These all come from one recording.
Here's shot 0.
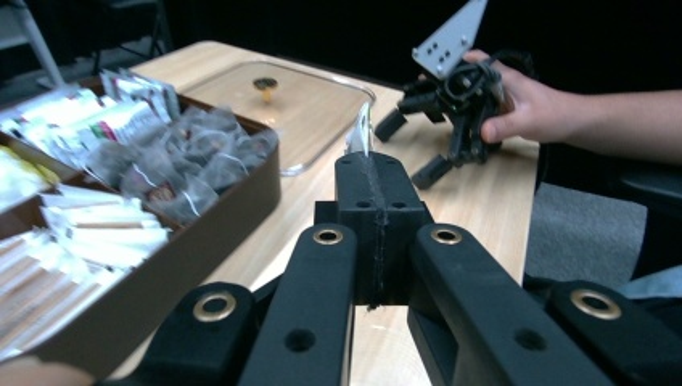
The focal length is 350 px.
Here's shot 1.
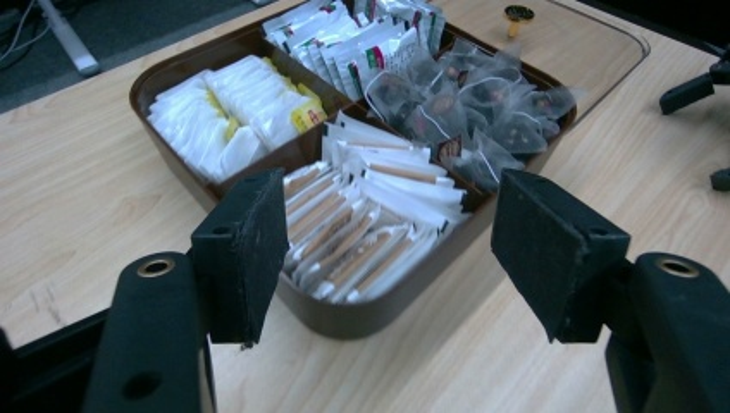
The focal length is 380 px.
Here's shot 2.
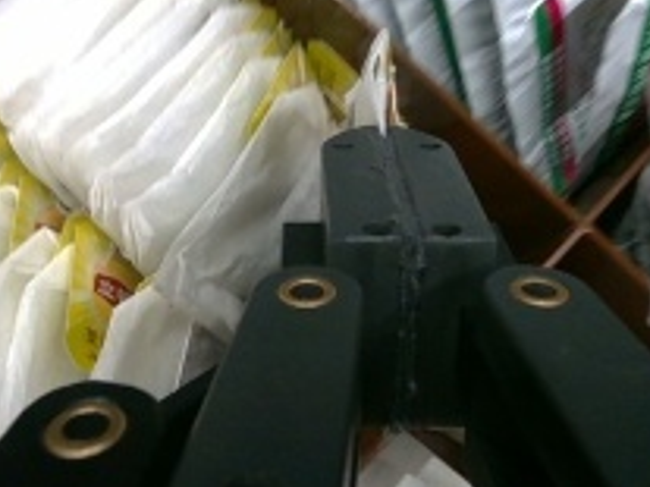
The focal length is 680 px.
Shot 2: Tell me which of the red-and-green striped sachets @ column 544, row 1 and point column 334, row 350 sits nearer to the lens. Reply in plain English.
Point column 334, row 350, by the look of it.
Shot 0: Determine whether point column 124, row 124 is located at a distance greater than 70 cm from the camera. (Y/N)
N.
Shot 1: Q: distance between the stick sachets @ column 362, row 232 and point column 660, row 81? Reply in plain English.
Best guess: 38.9 cm.
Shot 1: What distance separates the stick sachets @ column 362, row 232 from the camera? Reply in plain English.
That's 21.7 cm.
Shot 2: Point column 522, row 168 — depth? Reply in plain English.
Close to 12.7 cm.
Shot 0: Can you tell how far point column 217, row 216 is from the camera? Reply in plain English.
About 25.2 cm from the camera.
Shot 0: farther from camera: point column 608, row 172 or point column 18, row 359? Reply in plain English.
That would be point column 608, row 172.
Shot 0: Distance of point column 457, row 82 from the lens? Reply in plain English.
The depth is 32.3 cm.
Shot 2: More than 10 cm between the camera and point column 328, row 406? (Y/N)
N.
